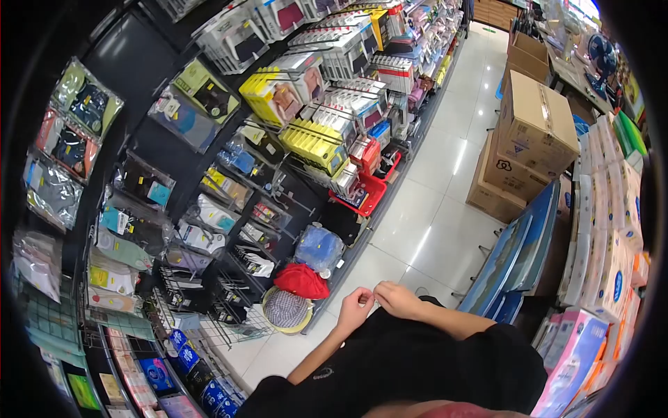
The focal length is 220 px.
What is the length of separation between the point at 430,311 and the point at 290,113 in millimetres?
789

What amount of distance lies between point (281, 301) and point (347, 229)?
2.059 ft

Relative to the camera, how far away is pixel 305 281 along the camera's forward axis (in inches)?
50.55

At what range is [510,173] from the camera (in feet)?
2.766

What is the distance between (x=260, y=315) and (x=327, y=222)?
80.1 cm

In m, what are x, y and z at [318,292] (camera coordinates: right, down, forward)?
(-0.081, 0.569, 1.310)

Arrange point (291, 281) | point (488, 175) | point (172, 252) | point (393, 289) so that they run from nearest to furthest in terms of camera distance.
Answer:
point (393, 289) < point (172, 252) < point (488, 175) < point (291, 281)

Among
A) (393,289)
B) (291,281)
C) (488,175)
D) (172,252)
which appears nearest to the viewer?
(393,289)

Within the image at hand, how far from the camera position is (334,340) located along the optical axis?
0.429m

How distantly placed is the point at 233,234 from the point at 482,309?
115.5 cm

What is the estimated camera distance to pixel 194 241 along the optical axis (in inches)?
28.28

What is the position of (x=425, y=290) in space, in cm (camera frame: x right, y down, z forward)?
(62.1, 56.7, 123.5)

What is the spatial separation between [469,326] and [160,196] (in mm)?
906

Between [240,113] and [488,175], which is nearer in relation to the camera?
[240,113]

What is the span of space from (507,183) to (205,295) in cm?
172.7

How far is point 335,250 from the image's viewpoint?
4.300 feet

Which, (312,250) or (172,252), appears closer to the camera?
(172,252)

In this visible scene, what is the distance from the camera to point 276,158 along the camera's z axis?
2.998 ft

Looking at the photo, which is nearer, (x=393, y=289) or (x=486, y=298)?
(x=393, y=289)

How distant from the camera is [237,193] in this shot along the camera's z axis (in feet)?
2.658

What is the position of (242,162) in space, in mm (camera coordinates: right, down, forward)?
(-316, -151, 710)

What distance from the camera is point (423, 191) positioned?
2.398 m

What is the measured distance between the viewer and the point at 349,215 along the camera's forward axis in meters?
1.473
